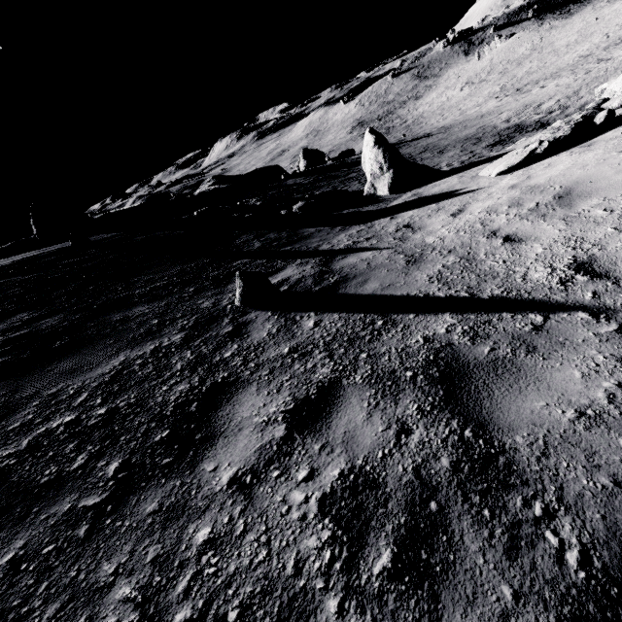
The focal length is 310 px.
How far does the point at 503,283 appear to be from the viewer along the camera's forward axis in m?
3.71

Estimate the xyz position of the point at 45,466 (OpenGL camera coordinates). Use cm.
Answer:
(-215, -126, -252)

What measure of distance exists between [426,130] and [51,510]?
164 ft

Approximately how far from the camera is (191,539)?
1830mm

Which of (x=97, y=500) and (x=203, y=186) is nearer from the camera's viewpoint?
(x=97, y=500)

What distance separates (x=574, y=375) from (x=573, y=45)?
67.8m

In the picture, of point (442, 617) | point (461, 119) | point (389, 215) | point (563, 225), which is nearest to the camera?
point (442, 617)

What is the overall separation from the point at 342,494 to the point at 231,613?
77 centimetres

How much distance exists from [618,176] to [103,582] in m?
7.43

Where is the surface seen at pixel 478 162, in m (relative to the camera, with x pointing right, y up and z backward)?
(6.54, 5.78, -12.12)

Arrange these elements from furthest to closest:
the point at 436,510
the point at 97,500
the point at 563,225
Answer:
the point at 563,225
the point at 97,500
the point at 436,510

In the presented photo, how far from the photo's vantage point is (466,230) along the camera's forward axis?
5.43 m

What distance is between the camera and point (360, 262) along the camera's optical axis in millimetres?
5578

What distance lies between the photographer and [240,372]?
3.28 meters

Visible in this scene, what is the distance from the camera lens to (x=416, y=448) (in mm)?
2037

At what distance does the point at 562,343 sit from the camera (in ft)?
8.46

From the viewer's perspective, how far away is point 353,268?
5.38 meters

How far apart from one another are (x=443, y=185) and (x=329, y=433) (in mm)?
9979

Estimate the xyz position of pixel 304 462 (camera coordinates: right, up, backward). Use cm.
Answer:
(-4, -104, -213)

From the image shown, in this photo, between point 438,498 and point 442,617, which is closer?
point 442,617

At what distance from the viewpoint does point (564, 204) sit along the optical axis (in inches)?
186

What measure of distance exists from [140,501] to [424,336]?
2.72 metres

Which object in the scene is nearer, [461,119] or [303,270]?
[303,270]
